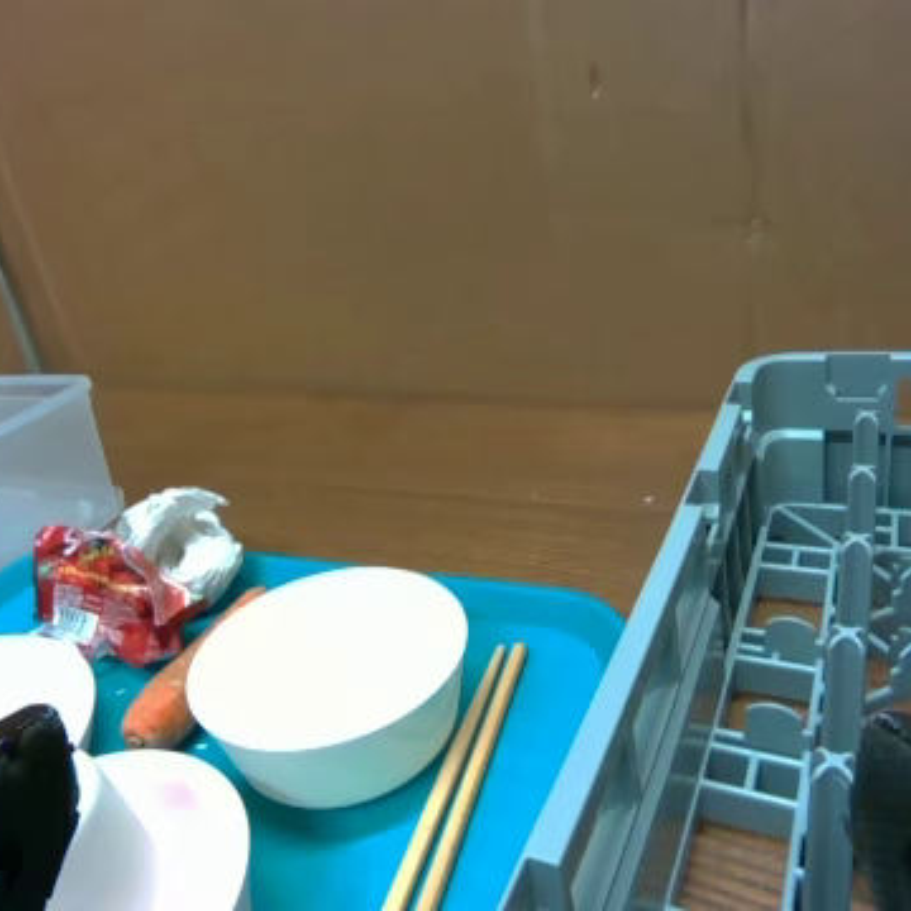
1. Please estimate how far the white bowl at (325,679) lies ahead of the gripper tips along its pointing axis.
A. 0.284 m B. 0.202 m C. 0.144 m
B. 0.202 m
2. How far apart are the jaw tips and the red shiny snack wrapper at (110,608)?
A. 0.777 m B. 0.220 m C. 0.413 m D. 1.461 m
C. 0.413 m
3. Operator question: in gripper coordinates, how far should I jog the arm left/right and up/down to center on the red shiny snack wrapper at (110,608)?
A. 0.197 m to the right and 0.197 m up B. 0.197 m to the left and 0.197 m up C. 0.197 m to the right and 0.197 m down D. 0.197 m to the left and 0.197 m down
D. 0.197 m to the left and 0.197 m down
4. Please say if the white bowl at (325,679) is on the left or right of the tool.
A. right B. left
B. left
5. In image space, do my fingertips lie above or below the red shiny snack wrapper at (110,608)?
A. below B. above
A. below
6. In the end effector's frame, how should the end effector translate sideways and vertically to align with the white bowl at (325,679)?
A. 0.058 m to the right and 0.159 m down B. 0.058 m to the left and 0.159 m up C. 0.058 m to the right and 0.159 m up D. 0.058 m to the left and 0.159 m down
D. 0.058 m to the left and 0.159 m down
